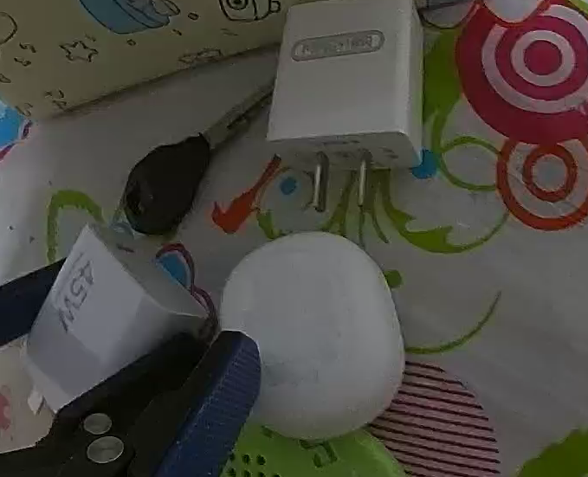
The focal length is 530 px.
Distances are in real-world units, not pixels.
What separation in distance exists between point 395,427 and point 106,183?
13.8 centimetres

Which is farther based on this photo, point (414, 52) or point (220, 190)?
point (220, 190)

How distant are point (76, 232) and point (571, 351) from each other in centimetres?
17.9

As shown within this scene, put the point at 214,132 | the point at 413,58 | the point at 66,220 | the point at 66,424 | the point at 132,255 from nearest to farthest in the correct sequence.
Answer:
the point at 66,424, the point at 413,58, the point at 132,255, the point at 214,132, the point at 66,220

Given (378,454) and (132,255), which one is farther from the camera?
(132,255)

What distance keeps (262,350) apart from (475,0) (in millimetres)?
125

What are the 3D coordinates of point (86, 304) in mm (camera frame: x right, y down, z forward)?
(-63, 20, 151)

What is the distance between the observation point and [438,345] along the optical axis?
0.446ft

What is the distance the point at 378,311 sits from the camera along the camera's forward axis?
0.420 ft

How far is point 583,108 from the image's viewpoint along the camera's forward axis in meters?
0.131

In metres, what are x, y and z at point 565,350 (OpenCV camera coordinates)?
(0.068, 0.030, 0.121)

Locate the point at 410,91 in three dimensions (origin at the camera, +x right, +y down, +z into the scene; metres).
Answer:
(0.029, -0.038, 0.133)

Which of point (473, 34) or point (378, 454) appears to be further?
point (473, 34)

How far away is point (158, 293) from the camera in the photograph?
0.150 metres

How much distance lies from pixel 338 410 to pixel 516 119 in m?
0.094

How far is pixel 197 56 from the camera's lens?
0.179m

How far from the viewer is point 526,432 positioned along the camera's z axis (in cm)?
12.1

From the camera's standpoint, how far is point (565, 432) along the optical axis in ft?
0.384

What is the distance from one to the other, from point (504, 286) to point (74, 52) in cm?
16.0

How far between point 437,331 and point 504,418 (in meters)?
0.030

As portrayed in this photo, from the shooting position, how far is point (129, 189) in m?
0.188

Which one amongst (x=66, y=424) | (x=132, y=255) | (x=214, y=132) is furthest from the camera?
(x=214, y=132)

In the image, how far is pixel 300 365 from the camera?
12.8 cm
